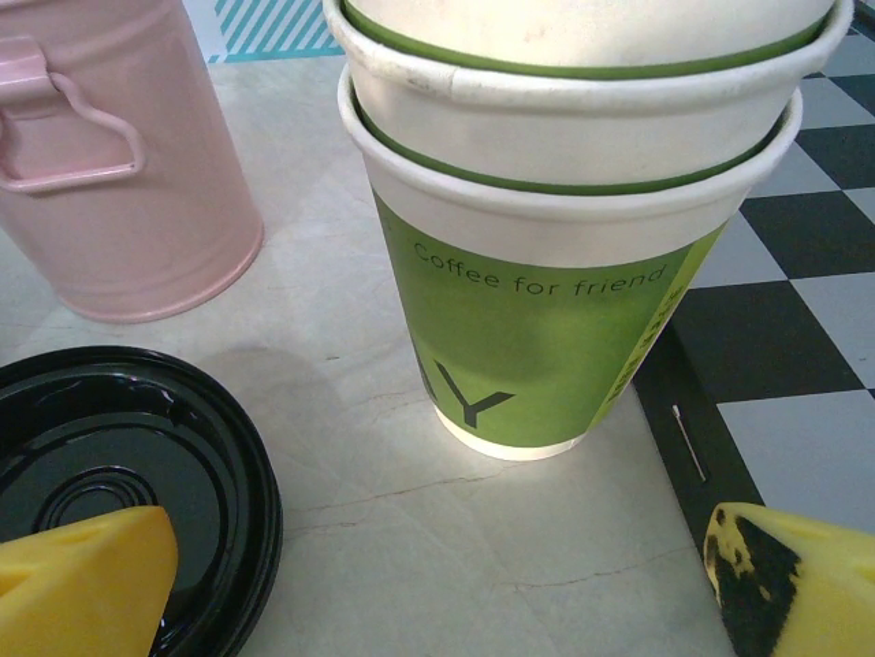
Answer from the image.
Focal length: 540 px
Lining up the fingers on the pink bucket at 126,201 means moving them 10.3 cm left and 3.2 cm up.
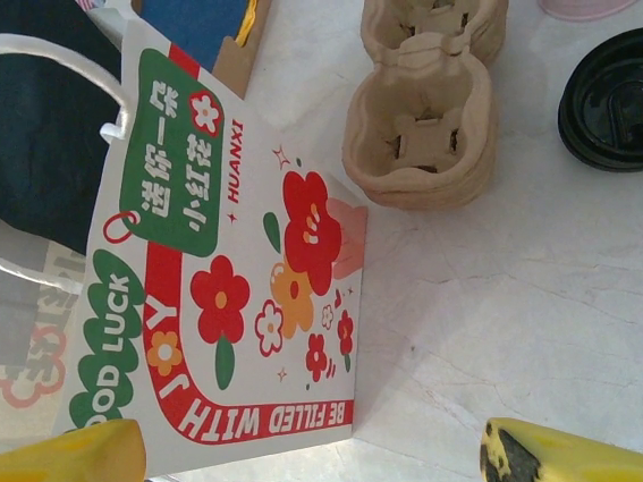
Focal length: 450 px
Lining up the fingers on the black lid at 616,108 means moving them 21.6 cm right and 4.0 cm up.
